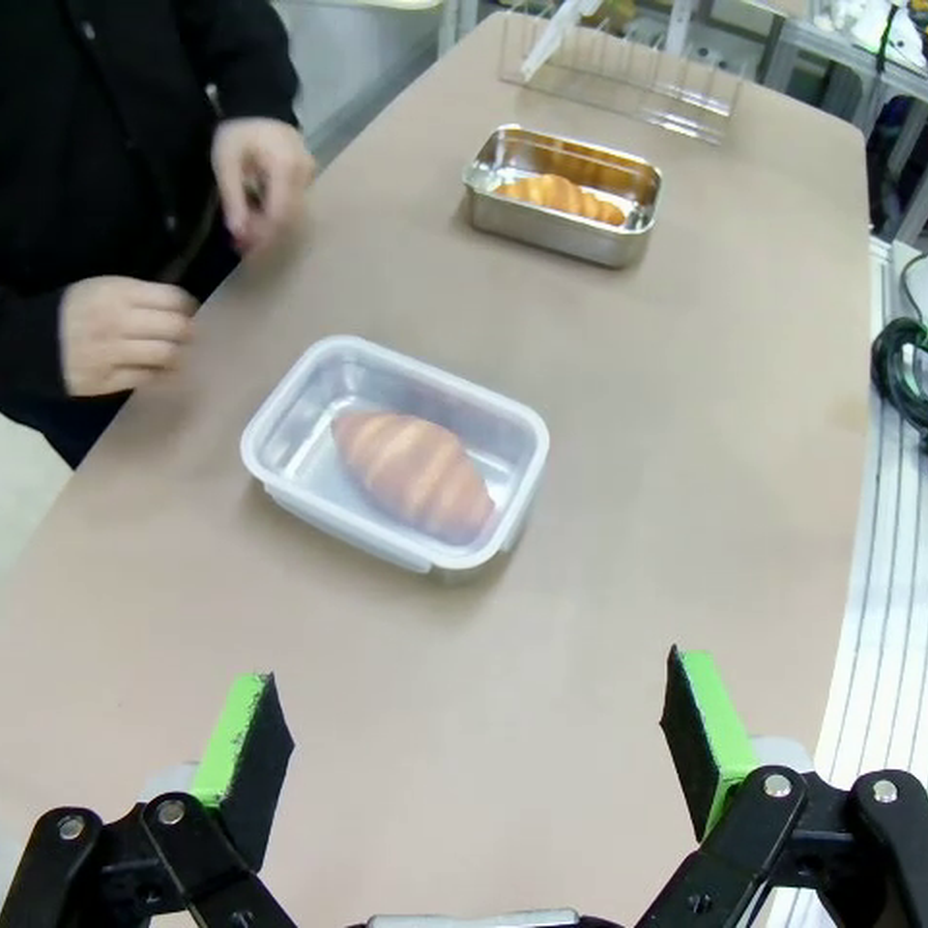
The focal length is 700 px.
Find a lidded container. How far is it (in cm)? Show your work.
Location: (397, 447)
Edge pixels: (266, 400), (525, 513)
Apparent size = sqrt((525 - 266)**2 + (513 - 400)**2) = 283 px
Actual size ~ 19.8 cm
Depth = focal length * actual size / apparent size = 700 * 19.8 / 283 = 49.0 cm
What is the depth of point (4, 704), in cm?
41.2
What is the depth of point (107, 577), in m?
0.467
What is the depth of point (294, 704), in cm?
43.0
